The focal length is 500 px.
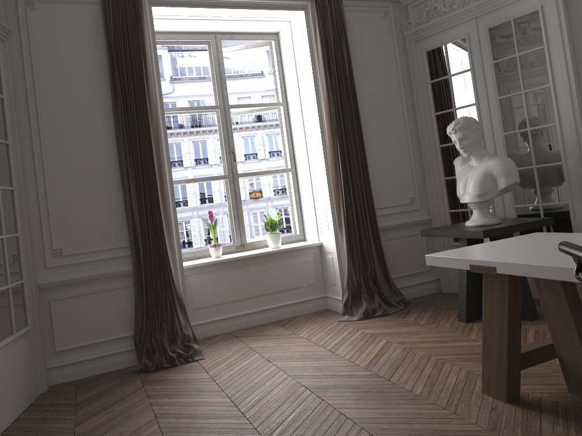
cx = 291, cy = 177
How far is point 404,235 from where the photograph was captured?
5184mm

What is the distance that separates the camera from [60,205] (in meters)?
3.99

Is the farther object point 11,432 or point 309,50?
point 309,50

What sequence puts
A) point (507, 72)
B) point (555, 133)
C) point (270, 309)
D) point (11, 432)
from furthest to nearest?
point (270, 309) > point (507, 72) > point (555, 133) > point (11, 432)

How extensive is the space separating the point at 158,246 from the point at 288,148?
1.96m

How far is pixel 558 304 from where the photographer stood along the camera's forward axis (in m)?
2.57

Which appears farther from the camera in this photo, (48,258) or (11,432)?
(48,258)

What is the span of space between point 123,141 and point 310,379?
2.35 meters

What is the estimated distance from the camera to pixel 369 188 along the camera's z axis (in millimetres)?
4927

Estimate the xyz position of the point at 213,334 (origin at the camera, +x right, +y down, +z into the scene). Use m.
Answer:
(-0.72, 1.47, 4.69)

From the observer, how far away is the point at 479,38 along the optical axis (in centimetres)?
470

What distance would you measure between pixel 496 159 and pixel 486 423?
2227 mm

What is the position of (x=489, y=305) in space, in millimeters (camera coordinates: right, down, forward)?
(1022, 664, 2593)

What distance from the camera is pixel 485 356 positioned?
2654 millimetres

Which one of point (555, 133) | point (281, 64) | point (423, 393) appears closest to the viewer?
point (423, 393)

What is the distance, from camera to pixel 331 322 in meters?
4.61

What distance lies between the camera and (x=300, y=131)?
5.32 meters

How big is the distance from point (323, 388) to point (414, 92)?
330 cm

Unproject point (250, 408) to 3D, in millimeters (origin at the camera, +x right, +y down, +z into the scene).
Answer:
(-235, 1341, 2910)

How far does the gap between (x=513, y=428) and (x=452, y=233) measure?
1917 mm

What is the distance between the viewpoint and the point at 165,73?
7.97 metres

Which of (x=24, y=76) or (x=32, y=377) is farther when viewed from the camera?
(x=24, y=76)

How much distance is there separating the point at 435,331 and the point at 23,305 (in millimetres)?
3055
